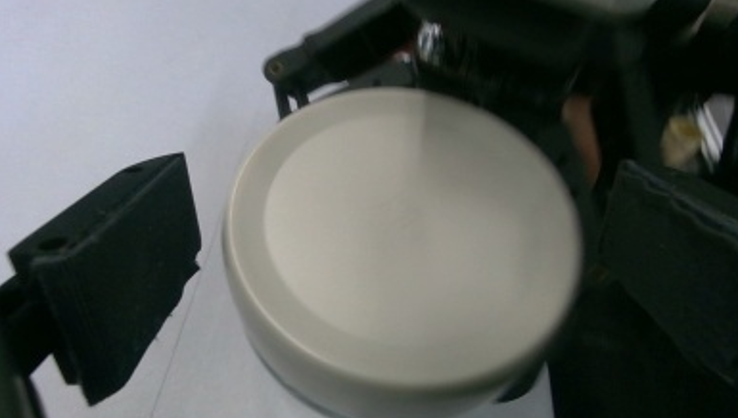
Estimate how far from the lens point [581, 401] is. Somewhere near 20.9 cm.
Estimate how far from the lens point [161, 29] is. Somewhere near 37.0 cm.
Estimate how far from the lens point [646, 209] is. Somewhere near 7.4 cm.
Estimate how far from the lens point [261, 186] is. Somewhere near 8.4 cm.
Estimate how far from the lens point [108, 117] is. Somewhere near 31.0 cm.
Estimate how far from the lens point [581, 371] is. Somewhere near 21.6 cm.
